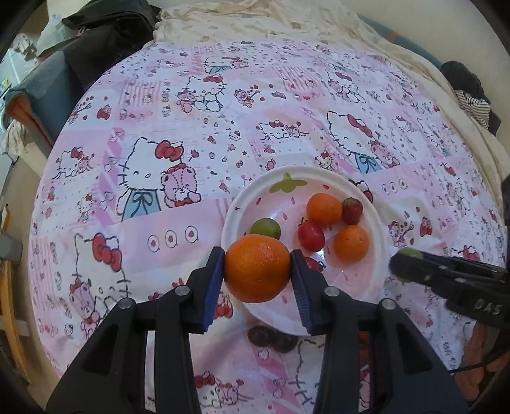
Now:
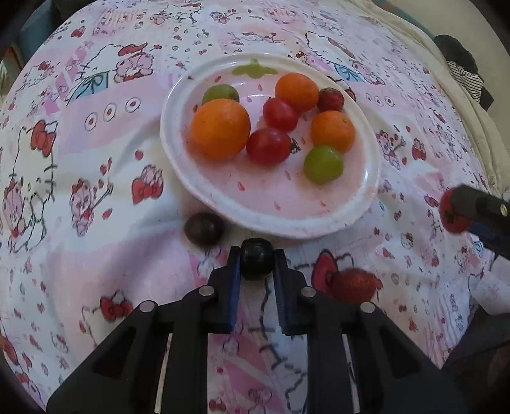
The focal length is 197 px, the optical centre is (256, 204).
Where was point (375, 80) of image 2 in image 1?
[390, 162]
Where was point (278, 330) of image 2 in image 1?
[307, 382]
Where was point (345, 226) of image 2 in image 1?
hidden
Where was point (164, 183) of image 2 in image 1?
[233, 305]
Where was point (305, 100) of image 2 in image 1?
[331, 219]
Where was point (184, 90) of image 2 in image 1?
[234, 221]
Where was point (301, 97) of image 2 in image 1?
[328, 218]
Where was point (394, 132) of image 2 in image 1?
[404, 220]
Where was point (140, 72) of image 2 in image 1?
[189, 197]
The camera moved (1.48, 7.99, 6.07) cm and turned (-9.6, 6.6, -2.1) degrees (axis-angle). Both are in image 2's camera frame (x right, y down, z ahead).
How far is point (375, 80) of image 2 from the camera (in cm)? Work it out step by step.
Match in image 1: (390, 162)
Lens distortion: too large to triangulate
Depth ≈ 21.4 cm
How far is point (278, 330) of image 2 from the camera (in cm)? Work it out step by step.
Match in image 1: (307, 382)
Lens distortion: too large to triangulate
Depth ≈ 11.1 cm
